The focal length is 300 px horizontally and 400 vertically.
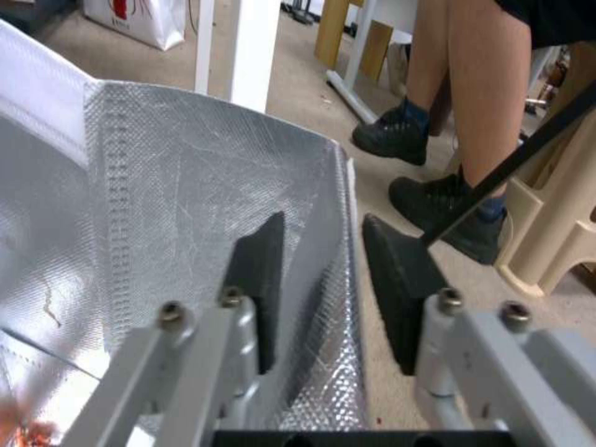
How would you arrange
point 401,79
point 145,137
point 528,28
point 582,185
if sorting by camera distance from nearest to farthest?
point 145,137 → point 528,28 → point 582,185 → point 401,79

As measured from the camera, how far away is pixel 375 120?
117.6cm

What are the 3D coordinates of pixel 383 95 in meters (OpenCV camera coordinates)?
(0.470, -0.550, 1.699)

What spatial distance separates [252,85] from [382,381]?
364 mm

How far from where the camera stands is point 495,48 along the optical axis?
0.555 metres

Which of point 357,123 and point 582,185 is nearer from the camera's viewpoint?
point 582,185

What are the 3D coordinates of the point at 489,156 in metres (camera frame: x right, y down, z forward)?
(0.406, -0.114, 0.646)

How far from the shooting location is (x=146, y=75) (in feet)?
3.106

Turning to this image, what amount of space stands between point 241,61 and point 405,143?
0.910 metres

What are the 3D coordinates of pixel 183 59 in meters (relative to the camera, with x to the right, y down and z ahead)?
(-0.441, -0.478, 1.147)

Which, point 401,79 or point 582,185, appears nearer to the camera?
point 582,185

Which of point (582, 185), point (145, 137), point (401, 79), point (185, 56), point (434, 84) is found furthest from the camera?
point (401, 79)

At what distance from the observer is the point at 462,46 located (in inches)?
23.48

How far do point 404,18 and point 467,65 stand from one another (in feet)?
2.822

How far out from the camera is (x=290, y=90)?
125.8 centimetres

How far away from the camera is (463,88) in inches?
24.74

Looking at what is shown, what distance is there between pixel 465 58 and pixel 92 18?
4.025ft

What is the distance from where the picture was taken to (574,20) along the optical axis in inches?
20.96

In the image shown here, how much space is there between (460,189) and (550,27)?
0.952ft

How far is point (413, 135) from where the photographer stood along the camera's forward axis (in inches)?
40.62

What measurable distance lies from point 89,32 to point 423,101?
1.152m

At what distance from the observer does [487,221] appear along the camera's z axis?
723 millimetres

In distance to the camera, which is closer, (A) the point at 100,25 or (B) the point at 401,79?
(A) the point at 100,25
